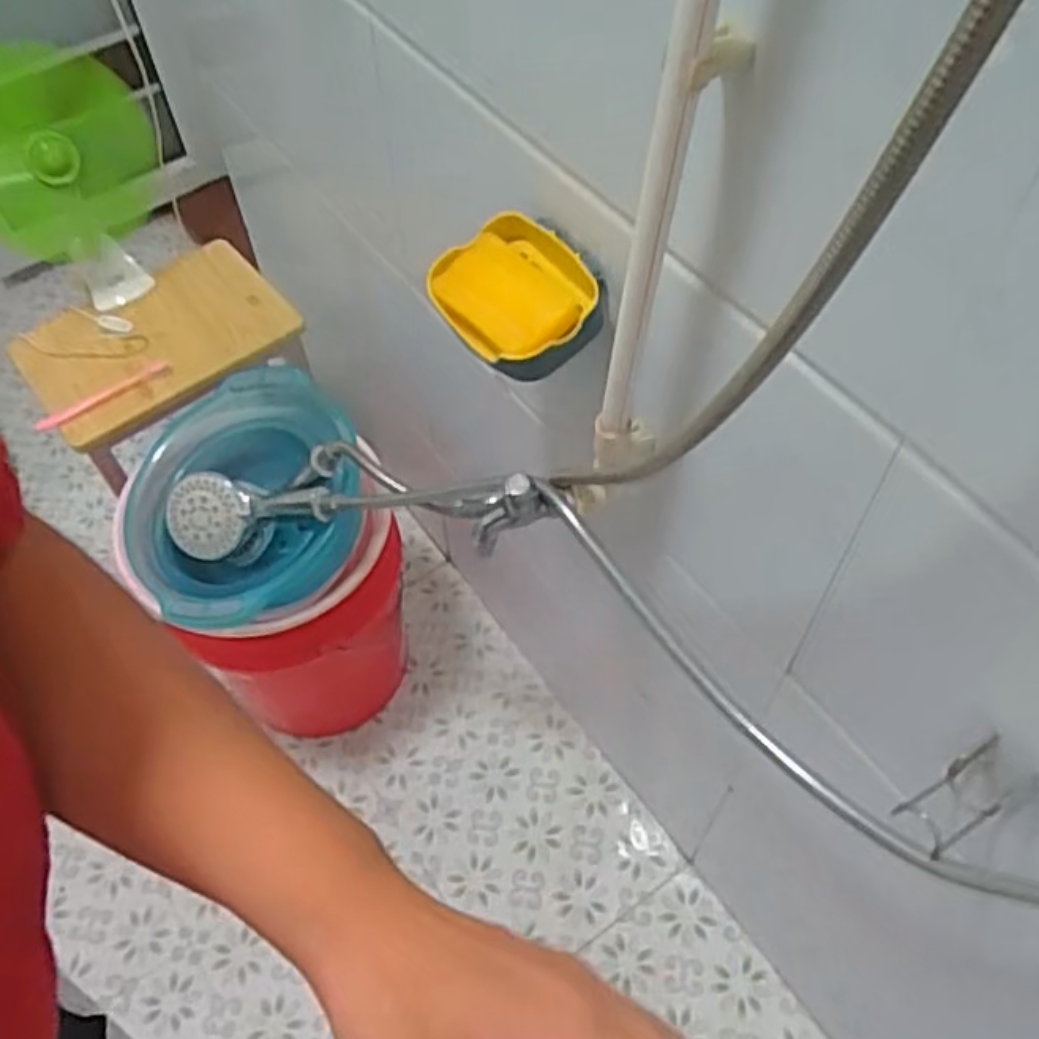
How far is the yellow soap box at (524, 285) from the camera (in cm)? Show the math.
Edge pixels: (473, 235), (571, 358)
Actual size: about 11.8 cm
Size in the image = sqrt((571 - 473)^2 + (358 - 235)^2) = 157 px
Focal length: about 920 px
Distance from the camera = focal length * actual size / size in the image = 920 * 11.8 / 157 = 69.1 cm
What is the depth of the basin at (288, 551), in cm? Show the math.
Edge pixels: (241, 370), (241, 629)
Actual size: about 30.8 cm
Size in the image = 629 - 370 = 259 px
Distance from the camera = focal length * actual size / size in the image = 920 * 30.8 / 259 = 109.4 cm
